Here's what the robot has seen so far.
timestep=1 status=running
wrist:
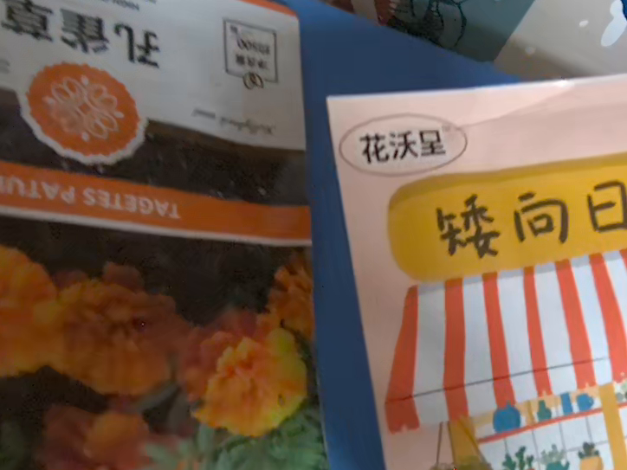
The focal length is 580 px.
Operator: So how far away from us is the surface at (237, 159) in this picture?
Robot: 17.3 centimetres
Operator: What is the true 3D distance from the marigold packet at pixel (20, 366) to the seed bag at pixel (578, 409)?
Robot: 12.3 centimetres
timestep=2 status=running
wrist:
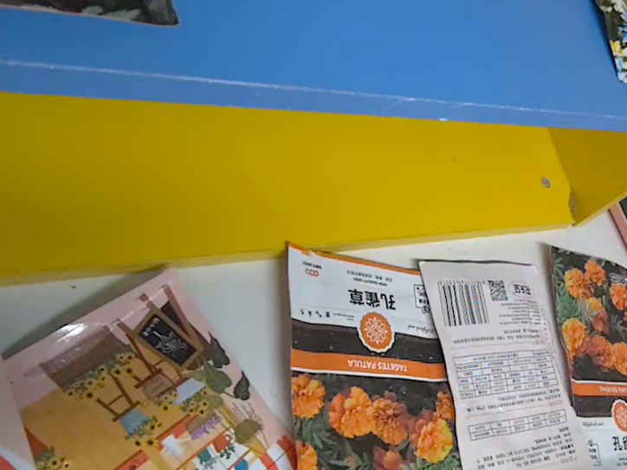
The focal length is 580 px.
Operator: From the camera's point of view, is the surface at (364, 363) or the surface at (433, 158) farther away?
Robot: the surface at (433, 158)
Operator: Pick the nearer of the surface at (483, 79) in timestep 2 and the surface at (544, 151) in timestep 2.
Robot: the surface at (483, 79) in timestep 2
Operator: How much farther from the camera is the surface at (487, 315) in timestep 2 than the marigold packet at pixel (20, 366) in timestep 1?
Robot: 25.3 centimetres
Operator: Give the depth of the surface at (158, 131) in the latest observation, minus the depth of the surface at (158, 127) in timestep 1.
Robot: 18.7 centimetres
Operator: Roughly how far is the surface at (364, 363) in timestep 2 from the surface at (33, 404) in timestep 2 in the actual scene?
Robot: 15.8 centimetres
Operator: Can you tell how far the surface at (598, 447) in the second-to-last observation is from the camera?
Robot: 12.4 centimetres
